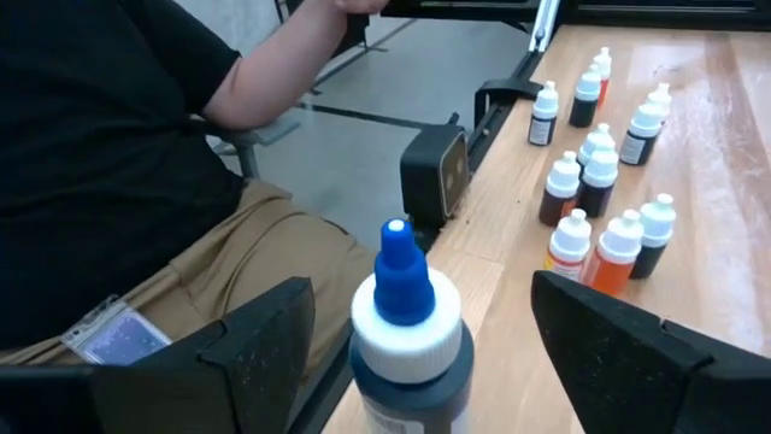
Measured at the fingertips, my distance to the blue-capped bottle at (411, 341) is 0.023 meters.
